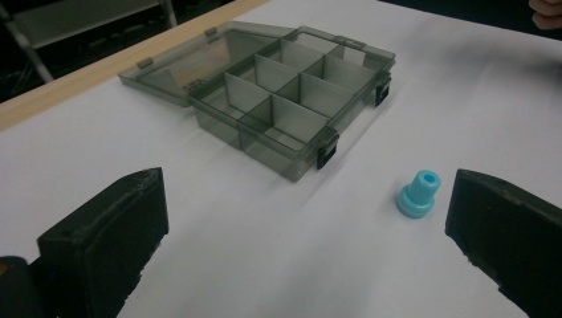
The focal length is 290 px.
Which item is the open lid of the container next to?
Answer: The open lid is next to the compartmented base of the container.
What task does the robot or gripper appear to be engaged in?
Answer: Picking up a small object
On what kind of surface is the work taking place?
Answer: The work is taking place on a flat white tabletop.
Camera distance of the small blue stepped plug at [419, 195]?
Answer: About 216 mm from the camera.
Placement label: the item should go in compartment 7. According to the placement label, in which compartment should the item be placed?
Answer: The item should be placed in compartment 7.
